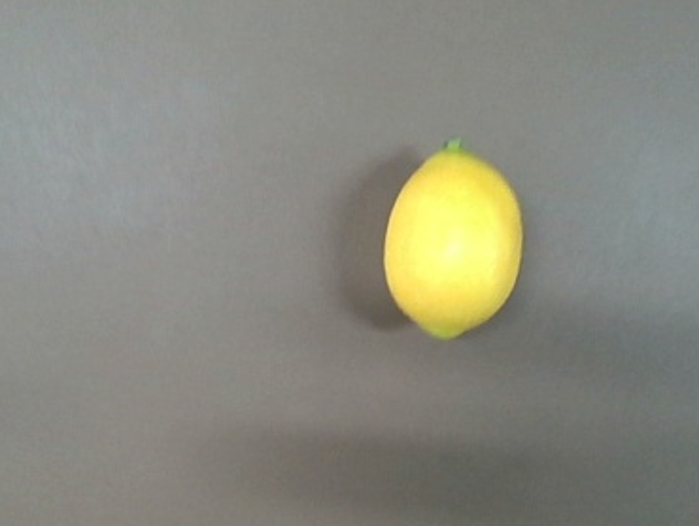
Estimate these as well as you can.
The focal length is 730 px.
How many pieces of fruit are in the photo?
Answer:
There is one piece of fruit.
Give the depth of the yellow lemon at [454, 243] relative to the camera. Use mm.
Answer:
~350 millimetres.
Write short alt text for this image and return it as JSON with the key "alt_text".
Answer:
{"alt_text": "A single yellow lemon with green ends on a plain grey surface"}
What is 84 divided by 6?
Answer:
It's 14.
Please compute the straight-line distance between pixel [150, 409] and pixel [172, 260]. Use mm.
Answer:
~80 millimetres.
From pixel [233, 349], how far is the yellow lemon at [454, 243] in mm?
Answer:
~125 millimetres.
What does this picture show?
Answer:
A yellow lemon with green tips lies on a plain grey surface, casting a soft shadow.
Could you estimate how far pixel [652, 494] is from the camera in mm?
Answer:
~408 millimetres.
